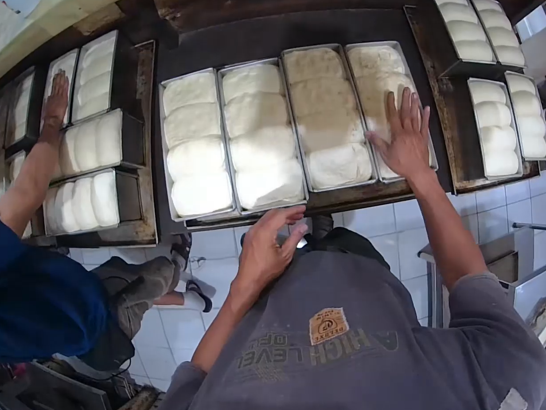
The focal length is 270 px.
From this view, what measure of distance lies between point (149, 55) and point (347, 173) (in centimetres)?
67.8

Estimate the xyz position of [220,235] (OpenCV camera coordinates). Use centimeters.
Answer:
(-31.0, 18.1, 157.6)

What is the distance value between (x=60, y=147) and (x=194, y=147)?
0.422 meters

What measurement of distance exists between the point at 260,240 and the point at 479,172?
66.6cm

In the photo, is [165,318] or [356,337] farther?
[165,318]

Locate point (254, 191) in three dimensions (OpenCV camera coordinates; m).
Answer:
(-0.038, -0.027, 0.547)

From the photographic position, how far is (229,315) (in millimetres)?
421

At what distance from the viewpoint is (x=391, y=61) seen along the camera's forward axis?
53.2 centimetres

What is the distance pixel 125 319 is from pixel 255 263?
567mm

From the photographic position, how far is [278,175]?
54.0 centimetres

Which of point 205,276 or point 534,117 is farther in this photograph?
point 205,276

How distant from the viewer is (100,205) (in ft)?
1.845

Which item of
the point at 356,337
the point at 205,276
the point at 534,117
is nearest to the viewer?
the point at 356,337

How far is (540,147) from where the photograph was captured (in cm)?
46.8

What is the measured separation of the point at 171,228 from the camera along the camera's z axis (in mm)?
1445

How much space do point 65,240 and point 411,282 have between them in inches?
69.31

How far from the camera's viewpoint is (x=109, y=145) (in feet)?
1.862

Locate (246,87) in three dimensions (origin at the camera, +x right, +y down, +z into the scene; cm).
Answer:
(-6.1, -25.1, 54.7)

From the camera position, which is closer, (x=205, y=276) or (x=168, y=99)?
(x=168, y=99)

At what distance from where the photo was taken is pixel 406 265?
4.882 ft

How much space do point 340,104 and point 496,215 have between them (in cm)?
166.7

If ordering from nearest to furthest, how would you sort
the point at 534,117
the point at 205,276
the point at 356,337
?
the point at 356,337 < the point at 534,117 < the point at 205,276

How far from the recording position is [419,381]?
17.5cm
